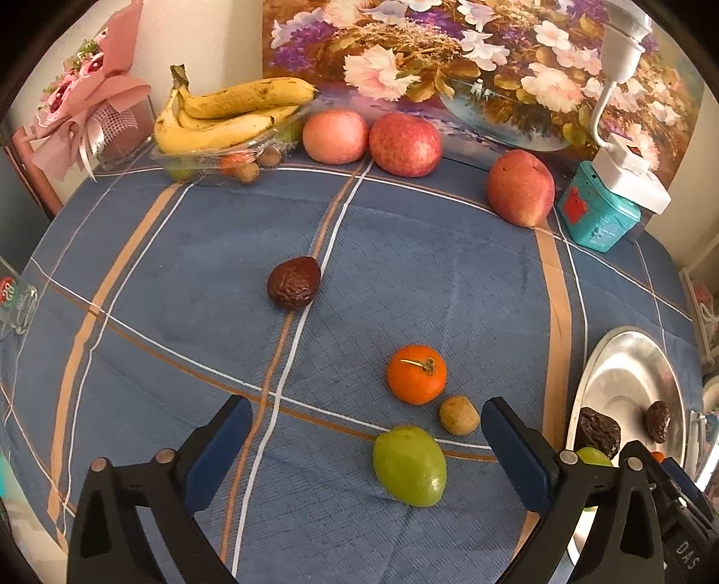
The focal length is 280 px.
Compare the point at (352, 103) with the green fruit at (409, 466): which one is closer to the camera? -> green fruit at (409, 466)
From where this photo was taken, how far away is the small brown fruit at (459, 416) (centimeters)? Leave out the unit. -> 14.5
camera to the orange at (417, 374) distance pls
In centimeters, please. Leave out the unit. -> 14.7
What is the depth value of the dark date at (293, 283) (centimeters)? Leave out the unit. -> 17.2
